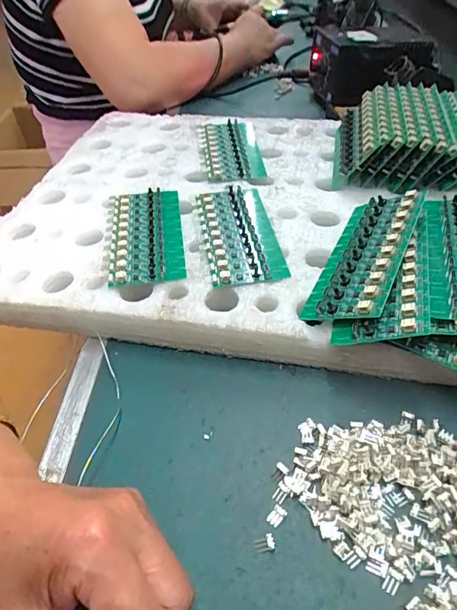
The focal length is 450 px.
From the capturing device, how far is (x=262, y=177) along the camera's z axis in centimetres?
47.5

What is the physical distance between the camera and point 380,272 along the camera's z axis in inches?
12.14

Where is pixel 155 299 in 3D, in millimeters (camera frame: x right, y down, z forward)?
(-56, -4, 346)

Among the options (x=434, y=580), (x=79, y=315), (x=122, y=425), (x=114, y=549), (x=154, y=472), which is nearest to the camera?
(x=114, y=549)

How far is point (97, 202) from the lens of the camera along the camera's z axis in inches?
17.85

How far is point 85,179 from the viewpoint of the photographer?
49.0 centimetres

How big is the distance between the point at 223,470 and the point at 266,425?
0.041 metres

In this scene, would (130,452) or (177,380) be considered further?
(177,380)

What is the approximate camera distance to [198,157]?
51.1cm

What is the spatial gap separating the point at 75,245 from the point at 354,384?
27.0 cm

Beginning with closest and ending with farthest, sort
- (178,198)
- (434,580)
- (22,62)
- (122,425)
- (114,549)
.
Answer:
(114,549) < (434,580) < (122,425) < (178,198) < (22,62)

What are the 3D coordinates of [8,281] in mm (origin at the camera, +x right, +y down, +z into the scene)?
(-186, -19, 377)

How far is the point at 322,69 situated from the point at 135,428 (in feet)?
1.970

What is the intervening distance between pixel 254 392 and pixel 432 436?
0.118 metres

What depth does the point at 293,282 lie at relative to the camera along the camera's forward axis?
347 millimetres

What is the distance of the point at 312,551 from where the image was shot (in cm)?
24.3

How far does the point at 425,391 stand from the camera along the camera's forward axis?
1.027ft

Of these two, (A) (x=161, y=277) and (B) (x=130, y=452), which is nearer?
(B) (x=130, y=452)

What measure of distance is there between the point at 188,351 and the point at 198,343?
0.014m

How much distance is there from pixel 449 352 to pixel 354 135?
0.290 m

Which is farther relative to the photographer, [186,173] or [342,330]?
[186,173]

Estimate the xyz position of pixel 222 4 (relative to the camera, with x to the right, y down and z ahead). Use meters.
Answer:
(-0.015, -0.691, 1.029)

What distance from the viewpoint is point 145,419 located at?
312 millimetres
